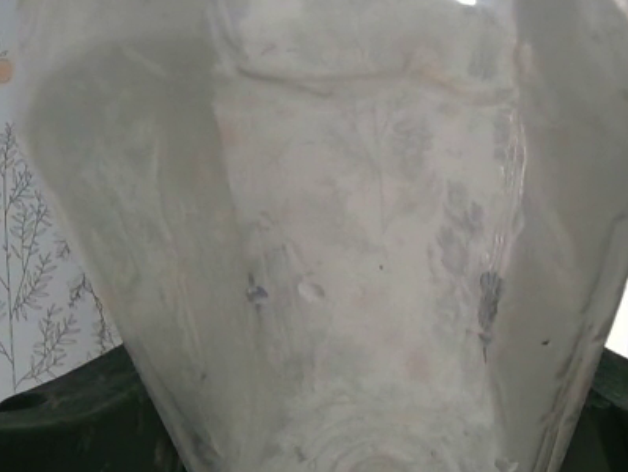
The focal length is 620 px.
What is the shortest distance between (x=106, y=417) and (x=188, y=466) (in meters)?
0.029

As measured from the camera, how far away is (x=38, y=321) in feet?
1.148

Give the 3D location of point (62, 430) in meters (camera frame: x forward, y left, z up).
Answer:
(0.062, 0.024, -0.019)

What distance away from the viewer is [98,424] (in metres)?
0.069

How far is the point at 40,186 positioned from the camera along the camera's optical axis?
1.138 feet

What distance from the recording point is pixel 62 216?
345 millimetres

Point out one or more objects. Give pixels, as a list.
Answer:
- bottle (353,225)

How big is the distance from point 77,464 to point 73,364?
305mm

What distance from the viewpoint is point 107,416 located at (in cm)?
7.1

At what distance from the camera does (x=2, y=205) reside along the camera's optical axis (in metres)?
0.351

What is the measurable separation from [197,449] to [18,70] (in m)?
0.317

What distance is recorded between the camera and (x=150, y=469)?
0.081m

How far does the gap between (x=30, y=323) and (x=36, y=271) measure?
2.9 cm

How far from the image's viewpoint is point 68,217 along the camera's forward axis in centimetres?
32.4

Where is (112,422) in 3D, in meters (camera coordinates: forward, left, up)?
(0.072, 0.023, -0.021)
